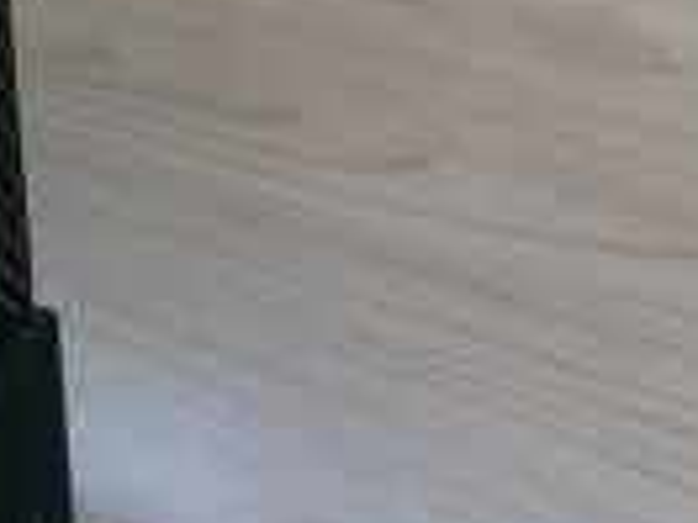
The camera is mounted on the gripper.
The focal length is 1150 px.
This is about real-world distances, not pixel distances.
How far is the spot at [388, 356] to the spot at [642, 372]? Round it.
Approx. 2 in.
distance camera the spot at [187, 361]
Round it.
Approx. 9 in.
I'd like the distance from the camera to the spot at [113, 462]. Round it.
Approx. 8 in.
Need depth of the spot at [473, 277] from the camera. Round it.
Approx. 9 in.
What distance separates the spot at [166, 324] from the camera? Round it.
Approx. 9 in.
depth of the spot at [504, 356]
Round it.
Approx. 9 in.
